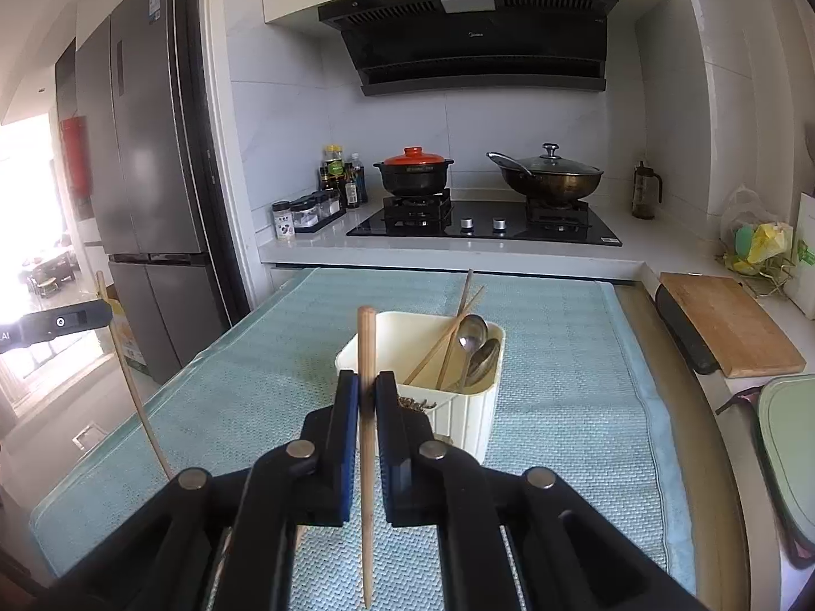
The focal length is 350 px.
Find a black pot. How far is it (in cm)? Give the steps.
Location: (425, 179)
Opposite edges: (382, 180), (446, 177)
Size in pixels = √((446 - 382)² + (180 - 177)²) = 64 px
Physical size ≈ 19.9 cm
Distance from the camera = focal length · physical size / size in pixels = 350 · 19.9 / 64 = 108.8 cm
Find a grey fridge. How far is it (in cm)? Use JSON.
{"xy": [158, 220], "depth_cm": 108.2}
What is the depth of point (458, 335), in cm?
39.2
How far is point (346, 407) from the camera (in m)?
0.10
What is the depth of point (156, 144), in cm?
94.4
